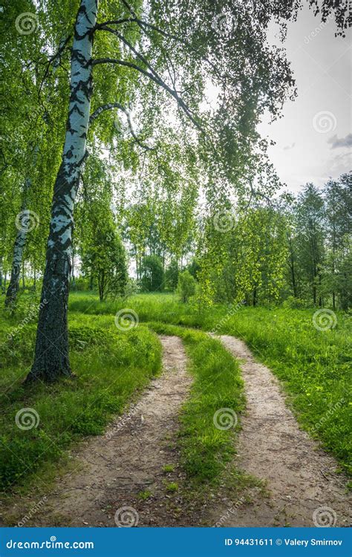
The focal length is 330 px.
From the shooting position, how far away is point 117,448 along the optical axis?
570 cm

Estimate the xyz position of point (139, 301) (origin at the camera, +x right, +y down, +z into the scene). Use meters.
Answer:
(-2.56, 1.66, 23.61)

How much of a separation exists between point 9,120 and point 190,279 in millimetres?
18899

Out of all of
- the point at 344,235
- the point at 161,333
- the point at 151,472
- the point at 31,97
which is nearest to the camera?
the point at 151,472

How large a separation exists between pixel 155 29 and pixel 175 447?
8.51 m

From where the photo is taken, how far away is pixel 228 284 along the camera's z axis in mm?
25438

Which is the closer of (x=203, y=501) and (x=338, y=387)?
(x=203, y=501)

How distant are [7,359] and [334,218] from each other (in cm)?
3190

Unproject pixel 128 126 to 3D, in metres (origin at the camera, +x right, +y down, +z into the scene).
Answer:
(-1.48, -4.76, 10.42)

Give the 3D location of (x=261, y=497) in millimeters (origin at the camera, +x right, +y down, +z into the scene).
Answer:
(1103, 2848, 4316)

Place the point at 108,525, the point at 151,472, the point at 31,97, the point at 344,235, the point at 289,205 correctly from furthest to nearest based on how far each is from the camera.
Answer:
the point at 344,235
the point at 31,97
the point at 289,205
the point at 151,472
the point at 108,525

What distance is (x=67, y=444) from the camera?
5.54 metres

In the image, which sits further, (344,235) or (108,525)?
(344,235)

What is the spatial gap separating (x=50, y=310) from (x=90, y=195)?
455cm

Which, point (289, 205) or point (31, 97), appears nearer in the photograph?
point (289, 205)

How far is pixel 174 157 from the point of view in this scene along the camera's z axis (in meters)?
9.69

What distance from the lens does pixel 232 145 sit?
710 centimetres

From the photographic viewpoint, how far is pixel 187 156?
9344 millimetres

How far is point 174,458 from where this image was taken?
5.37m

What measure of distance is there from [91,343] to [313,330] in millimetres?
8871

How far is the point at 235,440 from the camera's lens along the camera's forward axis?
5.86m

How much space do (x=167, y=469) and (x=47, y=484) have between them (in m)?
1.69

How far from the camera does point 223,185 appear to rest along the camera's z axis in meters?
7.65
